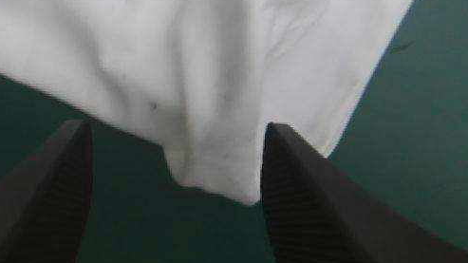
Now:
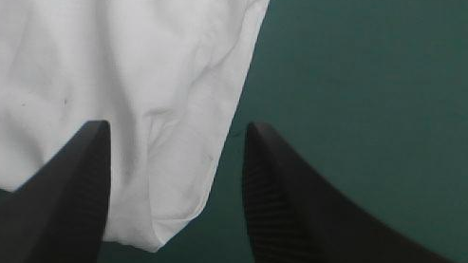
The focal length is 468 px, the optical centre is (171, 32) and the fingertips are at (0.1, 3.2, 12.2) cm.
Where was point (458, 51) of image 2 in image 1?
out of view
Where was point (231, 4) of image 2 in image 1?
out of view
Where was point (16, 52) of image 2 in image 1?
out of view
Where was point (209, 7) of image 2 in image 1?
out of view
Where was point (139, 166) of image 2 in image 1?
[247, 87]
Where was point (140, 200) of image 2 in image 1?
[242, 141]
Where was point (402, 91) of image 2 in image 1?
out of view
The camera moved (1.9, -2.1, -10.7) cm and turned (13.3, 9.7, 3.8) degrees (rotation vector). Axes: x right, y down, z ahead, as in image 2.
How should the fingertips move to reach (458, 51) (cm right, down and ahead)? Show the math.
Same point in image 1: out of view, so can't triangulate
Depth ~ 29.1 cm
Right of the camera ~ 17.6 cm
Down from the camera ~ 1.2 cm
Offset = (right, down, depth) - fingertips = (17.6, 1.2, 29.1) - (0.1, 3.2, 12.2) = (17.5, -2.0, 16.9) cm
Between the fingers? no
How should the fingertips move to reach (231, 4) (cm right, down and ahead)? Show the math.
Same point in image 1: out of view, so can't triangulate
Depth ~ 27.6 cm
Right of the camera = (x - centre x) * depth / focal length = (231 - 171) * 27.6 / 468 = 3.5 cm
Down from the camera = (y - centre y) * depth / focal length = (4 - 32) * 27.6 / 468 = -1.7 cm
Offset = (right, down, depth) - fingertips = (3.5, -1.7, 27.6) - (0.1, 3.2, 12.2) = (3.4, -4.9, 15.4) cm
Between the fingers? no
